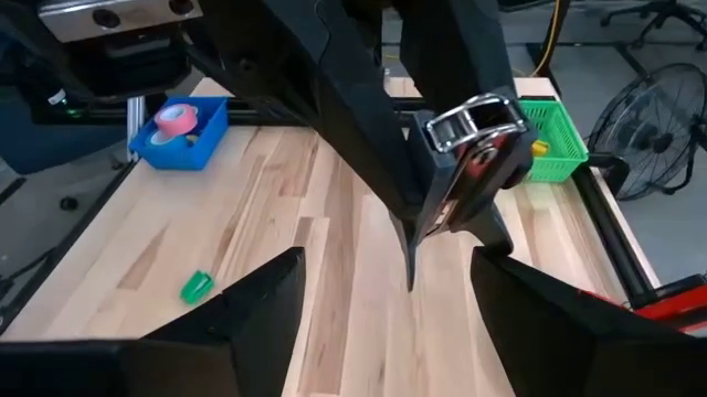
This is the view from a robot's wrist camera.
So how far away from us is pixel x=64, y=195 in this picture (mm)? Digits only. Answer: 1659
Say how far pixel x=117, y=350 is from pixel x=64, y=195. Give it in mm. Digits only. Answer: 2121
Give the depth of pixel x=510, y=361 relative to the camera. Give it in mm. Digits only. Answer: 85
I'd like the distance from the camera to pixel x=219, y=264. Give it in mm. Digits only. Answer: 470
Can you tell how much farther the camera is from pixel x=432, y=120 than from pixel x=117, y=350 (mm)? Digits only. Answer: 30
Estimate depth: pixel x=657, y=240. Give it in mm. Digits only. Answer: 1475
